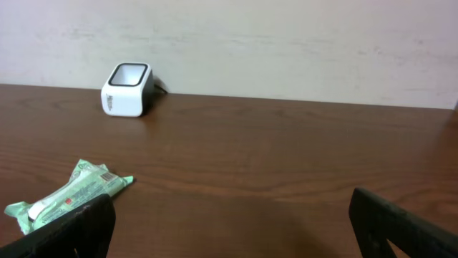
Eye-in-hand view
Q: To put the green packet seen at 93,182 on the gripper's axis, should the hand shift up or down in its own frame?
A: down
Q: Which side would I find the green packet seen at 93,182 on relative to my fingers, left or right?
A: left
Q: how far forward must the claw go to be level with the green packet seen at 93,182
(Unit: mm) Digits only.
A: 165
